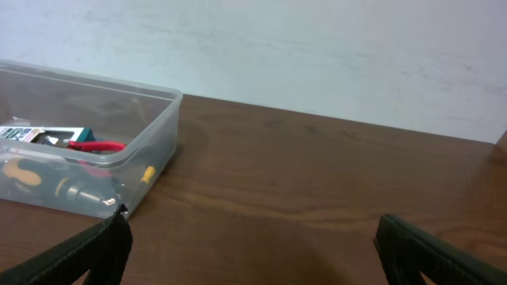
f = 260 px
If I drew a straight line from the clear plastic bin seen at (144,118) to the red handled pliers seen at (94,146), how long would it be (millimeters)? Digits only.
82

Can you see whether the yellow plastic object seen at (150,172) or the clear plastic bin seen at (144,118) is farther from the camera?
clear plastic bin

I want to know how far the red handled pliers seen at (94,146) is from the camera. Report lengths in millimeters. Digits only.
353

